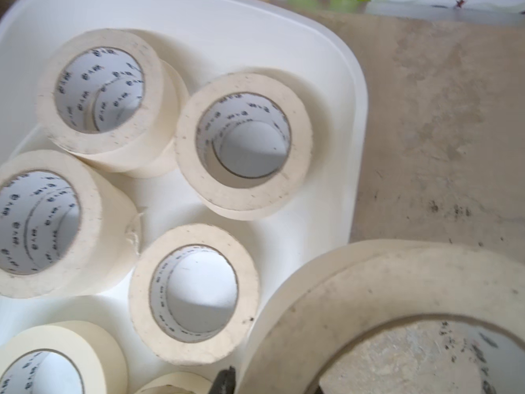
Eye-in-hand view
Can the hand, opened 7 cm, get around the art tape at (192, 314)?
No
